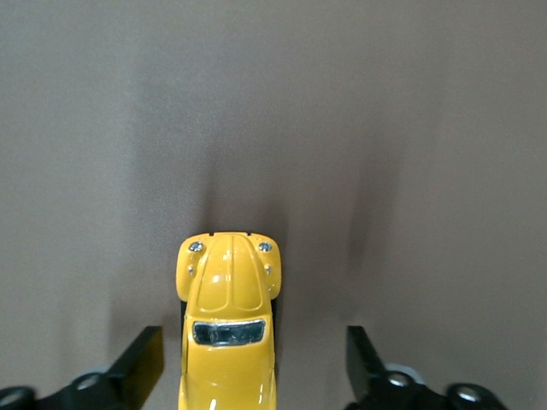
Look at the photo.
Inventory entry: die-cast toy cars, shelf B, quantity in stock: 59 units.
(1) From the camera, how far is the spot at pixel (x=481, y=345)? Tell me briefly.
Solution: Estimated at 0.187 m.
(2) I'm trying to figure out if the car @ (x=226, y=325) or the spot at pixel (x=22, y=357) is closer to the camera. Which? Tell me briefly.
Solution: Going with the car @ (x=226, y=325).
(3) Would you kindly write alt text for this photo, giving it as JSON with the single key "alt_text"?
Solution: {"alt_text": "A yellow toy car on a plain grey surface, seen from above, with black gripper jaws at the lower edge of the view."}
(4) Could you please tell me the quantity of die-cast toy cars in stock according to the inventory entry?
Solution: The inventory entry lists 59 units in stock.
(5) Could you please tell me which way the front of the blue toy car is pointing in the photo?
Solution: The toy car is actually yellow rather than blue, and its front points towards the top of the photo.
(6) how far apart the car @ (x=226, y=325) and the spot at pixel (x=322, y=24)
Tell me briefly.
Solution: 0.144 m
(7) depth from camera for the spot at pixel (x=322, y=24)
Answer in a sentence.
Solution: That's 0.159 m.
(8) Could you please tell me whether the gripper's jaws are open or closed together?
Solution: The gripper's jaws are open, with a wide gap between them.
